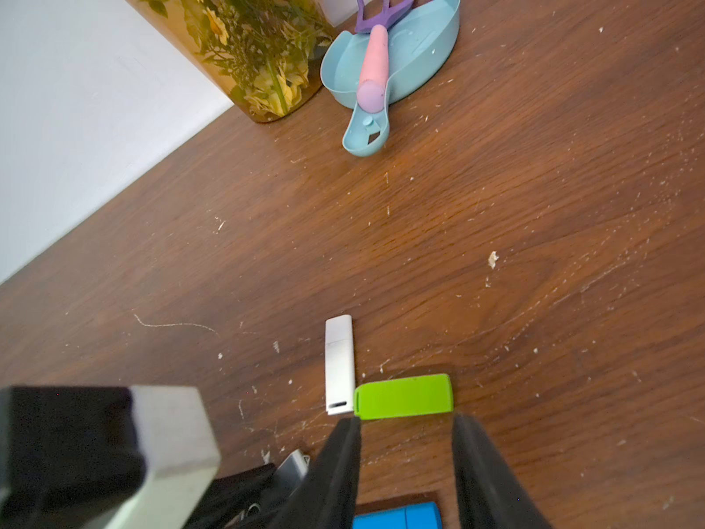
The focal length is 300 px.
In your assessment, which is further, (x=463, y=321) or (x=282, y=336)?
(x=282, y=336)

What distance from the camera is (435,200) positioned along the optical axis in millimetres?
217

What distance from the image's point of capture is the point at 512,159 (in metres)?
0.197

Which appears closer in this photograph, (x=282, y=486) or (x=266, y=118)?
(x=282, y=486)

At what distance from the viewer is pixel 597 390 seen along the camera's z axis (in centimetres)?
12.5

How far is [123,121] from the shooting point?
49.7 cm

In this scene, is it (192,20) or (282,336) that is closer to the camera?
(282,336)

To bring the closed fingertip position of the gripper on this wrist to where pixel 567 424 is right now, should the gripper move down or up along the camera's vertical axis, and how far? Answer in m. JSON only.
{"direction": "down", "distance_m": 0.019}

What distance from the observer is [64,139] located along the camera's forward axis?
50.4 cm

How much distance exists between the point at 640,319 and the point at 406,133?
0.694 feet

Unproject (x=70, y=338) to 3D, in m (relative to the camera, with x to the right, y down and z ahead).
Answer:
(-0.350, 0.088, 0.428)

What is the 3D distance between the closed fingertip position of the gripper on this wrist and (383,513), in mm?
89

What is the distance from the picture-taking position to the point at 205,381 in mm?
267

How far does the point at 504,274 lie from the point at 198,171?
0.428m

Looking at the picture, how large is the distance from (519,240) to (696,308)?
0.085 meters

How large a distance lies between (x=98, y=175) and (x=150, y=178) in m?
0.090

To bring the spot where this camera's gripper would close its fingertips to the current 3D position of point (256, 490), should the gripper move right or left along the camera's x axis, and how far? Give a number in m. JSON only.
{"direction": "left", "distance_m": 0.067}

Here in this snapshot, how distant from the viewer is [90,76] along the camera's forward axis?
0.451 m

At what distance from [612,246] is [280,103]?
361mm

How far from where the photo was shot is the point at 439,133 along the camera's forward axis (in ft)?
0.793

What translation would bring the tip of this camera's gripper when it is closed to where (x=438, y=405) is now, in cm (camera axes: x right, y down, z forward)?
(3.3, 2.0, 6.0)

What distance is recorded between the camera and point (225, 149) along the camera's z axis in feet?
1.419

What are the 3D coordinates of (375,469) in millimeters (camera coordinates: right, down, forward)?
(14, 108, 166)

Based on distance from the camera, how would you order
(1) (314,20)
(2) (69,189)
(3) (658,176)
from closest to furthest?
(3) (658,176)
(1) (314,20)
(2) (69,189)

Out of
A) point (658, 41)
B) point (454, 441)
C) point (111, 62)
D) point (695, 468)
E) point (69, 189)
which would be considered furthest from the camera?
point (69, 189)

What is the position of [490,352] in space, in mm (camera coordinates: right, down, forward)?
(78, 46, 156)

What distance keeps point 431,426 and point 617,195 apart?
16.3 cm
